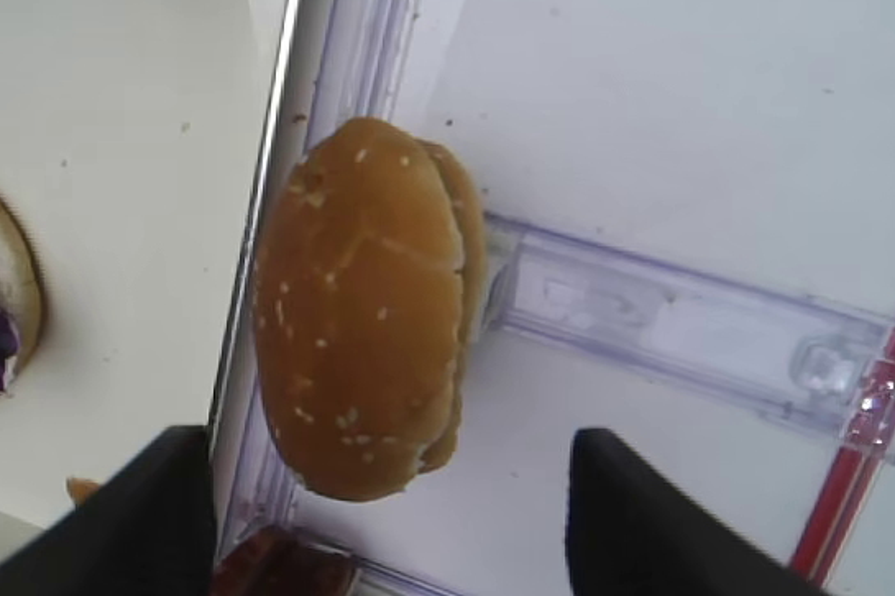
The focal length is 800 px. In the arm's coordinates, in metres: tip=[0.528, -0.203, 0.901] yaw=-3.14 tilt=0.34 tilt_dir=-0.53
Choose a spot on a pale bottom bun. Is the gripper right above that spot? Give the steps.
Pale bottom bun: at (2, 270)
Where the gripper would land: (445, 403)
Offset right in the picture ≈ -0.169 m
Offset up in the picture ≈ -0.001 m
Picture right, in the arm's axes = (cos(yaw), sin(yaw)) = (cos(-3.14), sin(-3.14)) = (-1.000, -0.002)
Picture up, in the arm's axes = (-sin(yaw), cos(yaw)) = (0.002, -1.000)
Move = offset right · picture right + offset up · picture up = -0.169 · (-1.000, -0.002) + (-0.001) · (0.002, -1.000) = (0.169, 0.001) m
Goal = tip + move = (0.528, -0.203) + (0.169, 0.001) = (0.697, -0.202) m
Distance to move = √(0.169² + 0.001²) = 0.169 m
Lined up (within 0.02 m)? 0.169 ≥ 0.02, so no
